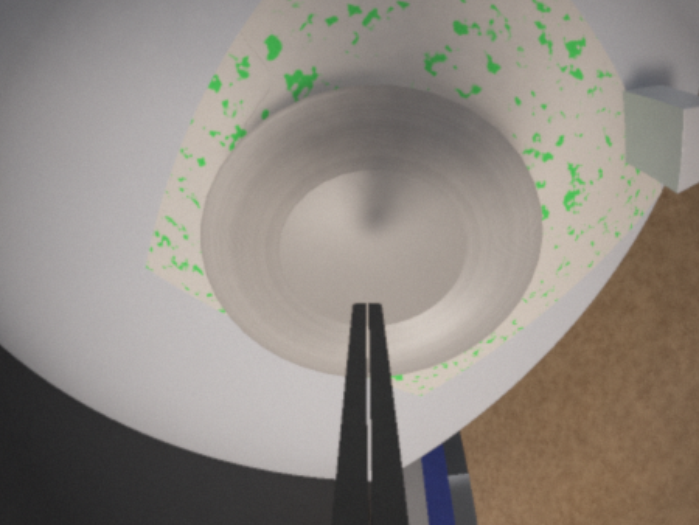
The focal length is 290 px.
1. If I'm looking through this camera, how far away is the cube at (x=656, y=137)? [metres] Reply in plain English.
The cube at (x=656, y=137) sits about 0.092 meters away.
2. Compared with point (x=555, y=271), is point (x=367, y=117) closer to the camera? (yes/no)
Yes.
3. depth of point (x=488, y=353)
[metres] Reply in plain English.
About 0.250 meters.
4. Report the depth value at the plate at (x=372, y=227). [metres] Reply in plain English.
Around 0.168 meters.
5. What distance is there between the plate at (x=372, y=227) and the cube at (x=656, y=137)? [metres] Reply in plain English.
Roughly 0.197 meters in a straight line.
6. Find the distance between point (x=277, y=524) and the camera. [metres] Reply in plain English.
Its depth is about 0.443 meters.
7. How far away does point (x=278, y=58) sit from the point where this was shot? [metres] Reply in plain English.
Roughly 0.116 meters from the viewpoint.
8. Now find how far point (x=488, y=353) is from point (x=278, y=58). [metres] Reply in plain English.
My estimate is 0.288 meters.
